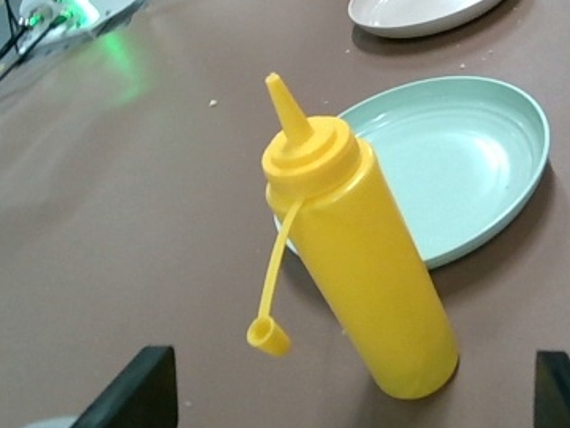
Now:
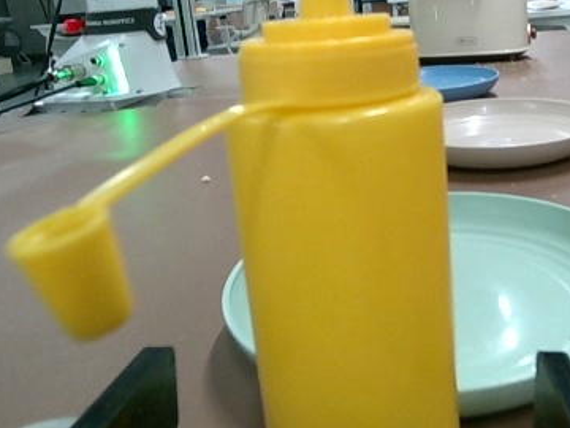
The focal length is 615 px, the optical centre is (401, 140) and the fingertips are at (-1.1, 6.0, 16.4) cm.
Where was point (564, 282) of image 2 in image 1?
[498, 141]
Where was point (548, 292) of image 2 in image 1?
[489, 151]
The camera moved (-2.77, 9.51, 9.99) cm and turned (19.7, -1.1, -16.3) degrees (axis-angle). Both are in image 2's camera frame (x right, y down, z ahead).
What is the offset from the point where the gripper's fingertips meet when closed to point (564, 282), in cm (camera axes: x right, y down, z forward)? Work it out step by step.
Same point in image 1: (498, 141)
Lens distortion: small
Without the rotation = (498, 141) rotated by (-19.7, 1.1, 16.3) degrees = (481, 391)
Parallax in y = 391 - 282 = 109 px
Pixels from centre = 391 - 140 = 251 px
Depth = (focal length * move down - pixels from centre * move ahead) / parallax = (615 * 9.51 - 251 * 9.99) / 109 = (5848.65 - 2507.49) / 109 = 3341.16 / 109 = 30.7 cm
Right of the camera = (x - centre x) * depth / focal length = (564 - 401) * 30.7 / 615 = 8.1 cm
Down from the camera = (y - centre y) * depth / focal length = (282 - 140) * 30.7 / 615 = 7.1 cm
From the fingertips = (right, down, depth) - fingertips = (8.1, 7.1, 30.7) - (-1.1, 6.0, 16.4) = (9.2, 1.1, 14.3) cm
Between the fingers? no
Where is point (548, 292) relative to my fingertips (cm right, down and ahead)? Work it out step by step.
Same point in image 1: (489, 151)
Lens distortion: small
Without the rotation = (489, 151) rotated by (-19.7, 1.1, 16.3) degrees = (469, 399)
Parallax in y = 399 - 292 = 107 px
Pixels from centre = 399 - 140 = 259 px
Depth = (focal length * move down - pixels from centre * move ahead) / parallax = (615 * 9.51 - 259 * 9.99) / 107 = (5848.65 - 2587.41) / 107 = 3261.24 / 107 = 30.5 cm
Right of the camera = (x - centre x) * depth / focal length = (548 - 401) * 30.5 / 615 = 7.3 cm
Down from the camera = (y - centre y) * depth / focal length = (292 - 140) * 30.5 / 615 = 7.5 cm
From the fingertips = (right, down, depth) - fingertips = (7.3, 7.5, 30.5) - (-1.1, 6.0, 16.4) = (8.4, 1.5, 14.1) cm
Between the fingers? no
